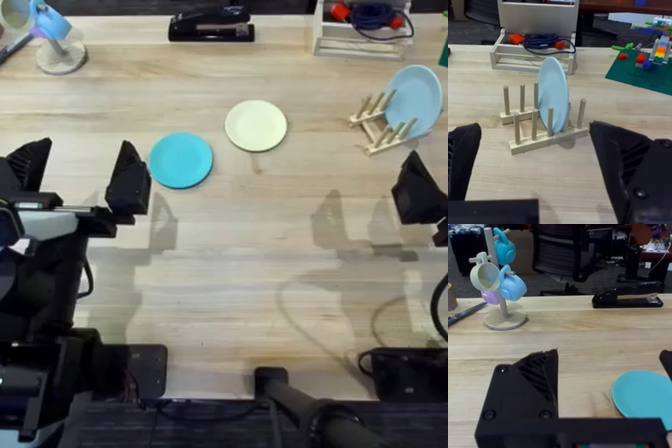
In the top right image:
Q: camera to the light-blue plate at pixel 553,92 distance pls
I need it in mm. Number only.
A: 363
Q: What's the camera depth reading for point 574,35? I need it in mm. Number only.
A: 575
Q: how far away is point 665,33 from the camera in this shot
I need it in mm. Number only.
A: 522
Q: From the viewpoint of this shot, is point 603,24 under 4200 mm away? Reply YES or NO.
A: YES.
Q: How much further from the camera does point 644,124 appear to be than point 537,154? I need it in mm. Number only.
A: 68
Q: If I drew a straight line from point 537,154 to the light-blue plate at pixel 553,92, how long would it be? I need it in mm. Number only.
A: 96
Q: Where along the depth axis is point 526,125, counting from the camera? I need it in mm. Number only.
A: 405
